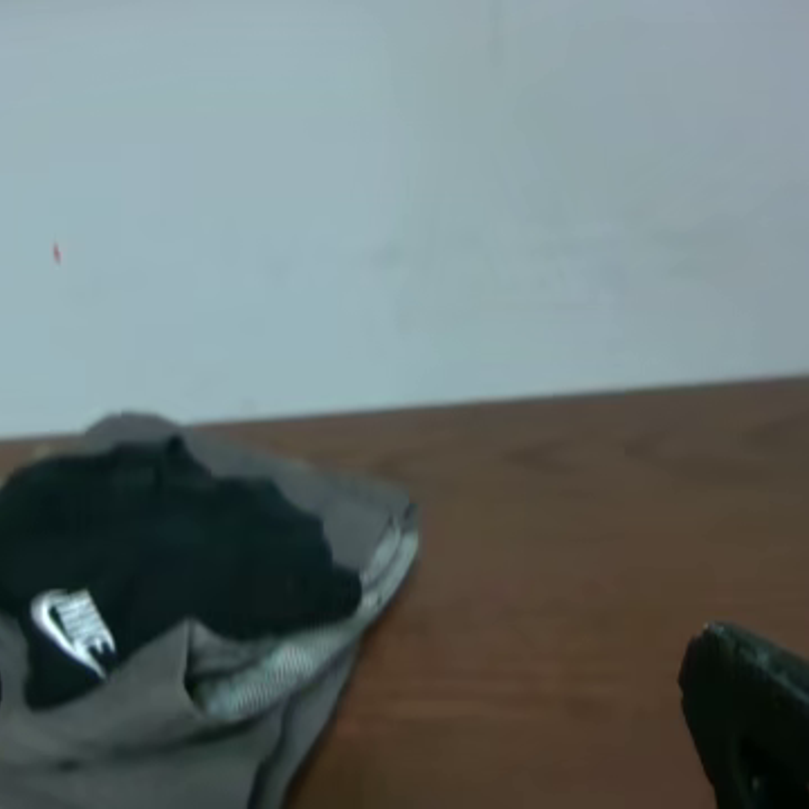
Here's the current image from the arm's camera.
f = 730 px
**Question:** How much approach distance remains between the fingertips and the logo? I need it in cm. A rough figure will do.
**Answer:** 17 cm

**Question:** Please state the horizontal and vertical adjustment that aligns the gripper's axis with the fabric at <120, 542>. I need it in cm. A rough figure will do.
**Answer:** 11 cm to the left, then 14 cm down

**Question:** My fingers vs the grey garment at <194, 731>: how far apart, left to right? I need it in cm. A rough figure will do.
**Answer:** 6 cm to the left

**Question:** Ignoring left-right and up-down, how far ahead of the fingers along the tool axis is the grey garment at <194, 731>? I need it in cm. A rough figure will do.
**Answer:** 12 cm

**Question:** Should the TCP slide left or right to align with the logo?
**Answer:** left

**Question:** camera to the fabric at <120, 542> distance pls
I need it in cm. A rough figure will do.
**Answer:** 35 cm

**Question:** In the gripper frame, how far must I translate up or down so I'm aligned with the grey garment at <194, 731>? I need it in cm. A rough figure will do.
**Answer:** 16 cm down

